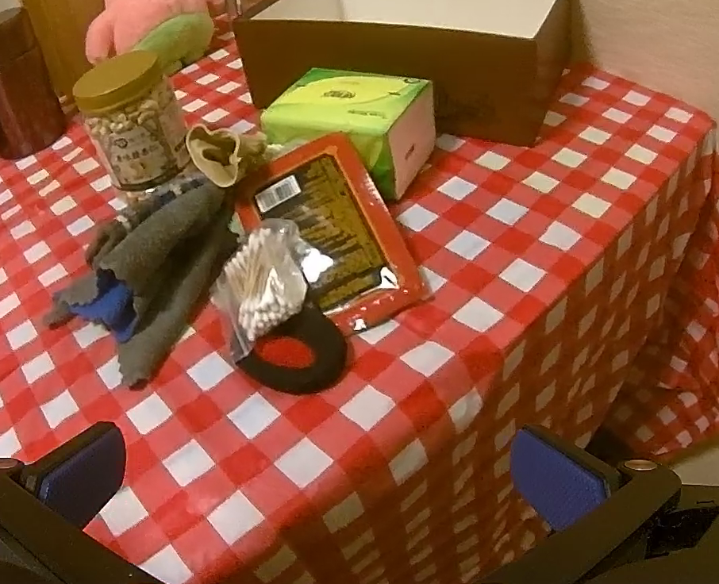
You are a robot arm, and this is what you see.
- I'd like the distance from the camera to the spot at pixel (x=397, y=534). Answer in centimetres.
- 41.7 centimetres
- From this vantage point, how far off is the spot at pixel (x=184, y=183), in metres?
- 0.496 metres
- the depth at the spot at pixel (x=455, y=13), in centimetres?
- 73.2 centimetres
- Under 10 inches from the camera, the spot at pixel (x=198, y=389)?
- no
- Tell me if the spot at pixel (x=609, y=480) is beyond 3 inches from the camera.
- yes
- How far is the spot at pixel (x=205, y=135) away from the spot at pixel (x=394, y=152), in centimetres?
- 15.9 centimetres
